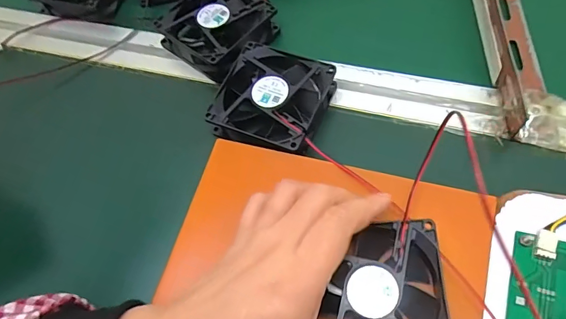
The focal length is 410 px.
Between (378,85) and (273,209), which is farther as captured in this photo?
(378,85)

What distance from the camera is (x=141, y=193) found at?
0.524 meters

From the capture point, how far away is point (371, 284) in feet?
0.748

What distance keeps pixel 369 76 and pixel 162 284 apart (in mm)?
226

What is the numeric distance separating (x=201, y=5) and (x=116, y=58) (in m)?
0.093

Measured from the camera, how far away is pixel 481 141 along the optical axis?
12.19 inches

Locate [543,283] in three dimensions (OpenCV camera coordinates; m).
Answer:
(0.159, 0.075, 0.240)

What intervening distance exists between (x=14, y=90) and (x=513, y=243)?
42.0 cm

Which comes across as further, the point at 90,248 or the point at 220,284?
the point at 90,248

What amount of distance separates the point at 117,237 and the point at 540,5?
23.41 inches

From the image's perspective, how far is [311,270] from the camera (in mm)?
206

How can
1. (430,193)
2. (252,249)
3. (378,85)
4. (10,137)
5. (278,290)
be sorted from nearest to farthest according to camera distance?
(278,290) → (252,249) → (430,193) → (378,85) → (10,137)

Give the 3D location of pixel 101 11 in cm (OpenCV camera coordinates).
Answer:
(-17.3, -14.0, 41.1)

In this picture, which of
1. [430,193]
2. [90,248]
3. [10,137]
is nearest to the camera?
[430,193]

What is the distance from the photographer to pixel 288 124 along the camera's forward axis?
310 mm

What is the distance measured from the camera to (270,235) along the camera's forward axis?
226mm

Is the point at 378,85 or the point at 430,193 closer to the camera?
the point at 430,193

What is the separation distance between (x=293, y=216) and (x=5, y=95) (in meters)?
0.309

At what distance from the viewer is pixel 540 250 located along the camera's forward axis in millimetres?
245

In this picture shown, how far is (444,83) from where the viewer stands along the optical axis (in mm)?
332

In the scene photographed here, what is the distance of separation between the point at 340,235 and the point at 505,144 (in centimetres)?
17.4

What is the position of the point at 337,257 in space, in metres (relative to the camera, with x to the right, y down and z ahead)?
(0.030, 0.053, 0.216)

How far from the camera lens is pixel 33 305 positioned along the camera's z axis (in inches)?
9.18
